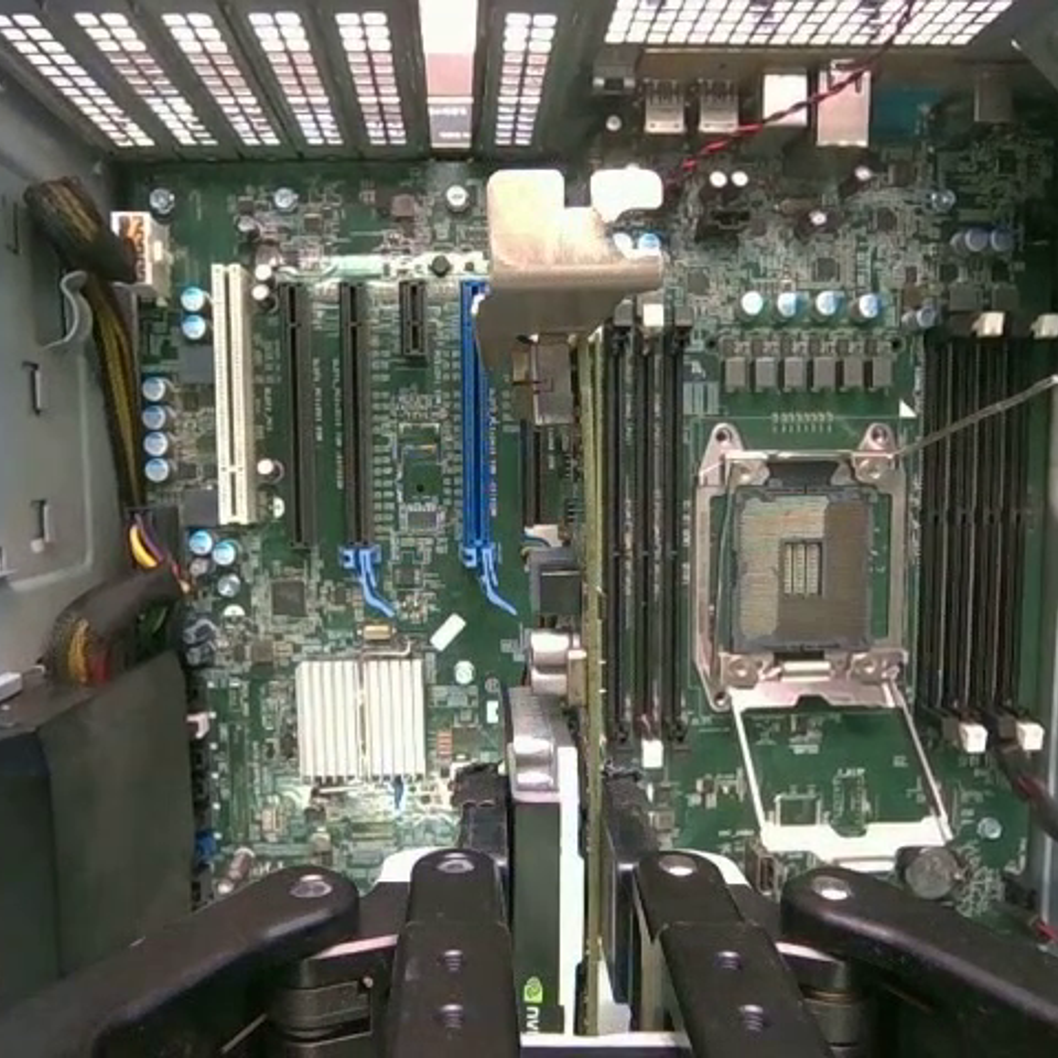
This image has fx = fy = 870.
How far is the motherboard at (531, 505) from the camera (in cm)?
30.8
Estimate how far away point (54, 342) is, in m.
0.249
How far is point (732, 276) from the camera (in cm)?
30.1
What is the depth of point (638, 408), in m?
0.301
